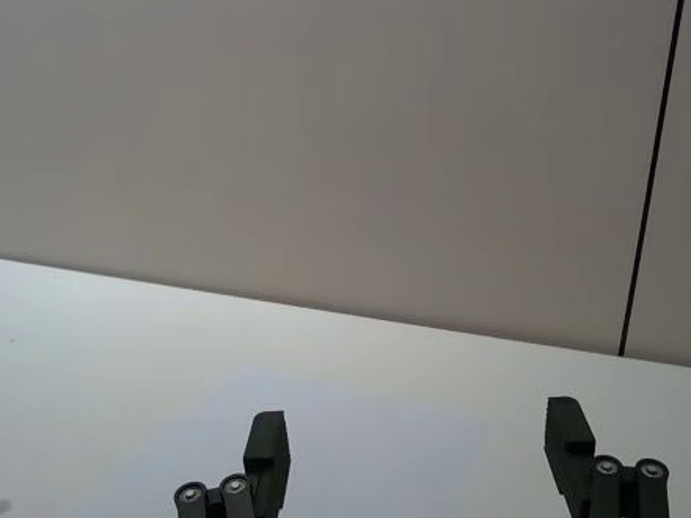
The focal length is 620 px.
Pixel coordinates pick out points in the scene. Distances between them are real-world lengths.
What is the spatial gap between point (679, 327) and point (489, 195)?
7.47 inches

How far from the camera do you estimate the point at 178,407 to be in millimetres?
461

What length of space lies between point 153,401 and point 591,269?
1.171 feet

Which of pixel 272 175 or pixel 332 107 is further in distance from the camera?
pixel 272 175

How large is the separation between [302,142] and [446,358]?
0.224m

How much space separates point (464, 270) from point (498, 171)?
0.093 metres

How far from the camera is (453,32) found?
465 millimetres

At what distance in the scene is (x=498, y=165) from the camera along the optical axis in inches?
19.26

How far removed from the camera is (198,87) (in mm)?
560

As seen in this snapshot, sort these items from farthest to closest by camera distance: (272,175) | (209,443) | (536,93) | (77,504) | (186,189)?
(186,189) → (272,175) → (536,93) → (209,443) → (77,504)

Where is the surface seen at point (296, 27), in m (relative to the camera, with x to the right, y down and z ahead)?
(-0.039, -0.188, 0.508)

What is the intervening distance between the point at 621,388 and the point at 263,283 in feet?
1.112

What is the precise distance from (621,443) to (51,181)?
586 millimetres

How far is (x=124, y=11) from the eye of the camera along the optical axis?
1.832ft

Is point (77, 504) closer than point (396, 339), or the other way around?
point (77, 504)

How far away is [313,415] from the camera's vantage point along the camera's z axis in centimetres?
44.7

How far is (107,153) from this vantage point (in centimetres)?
62.2

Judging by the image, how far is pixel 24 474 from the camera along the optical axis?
0.401m

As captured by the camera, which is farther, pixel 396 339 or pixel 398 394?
pixel 396 339

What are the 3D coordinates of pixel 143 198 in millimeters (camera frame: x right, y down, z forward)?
(-197, -59, 627)

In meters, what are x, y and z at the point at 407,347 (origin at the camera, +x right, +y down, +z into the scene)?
(0.054, 0.076, 0.528)

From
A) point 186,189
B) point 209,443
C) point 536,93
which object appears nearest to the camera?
point 209,443

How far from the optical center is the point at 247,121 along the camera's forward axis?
1.823 ft
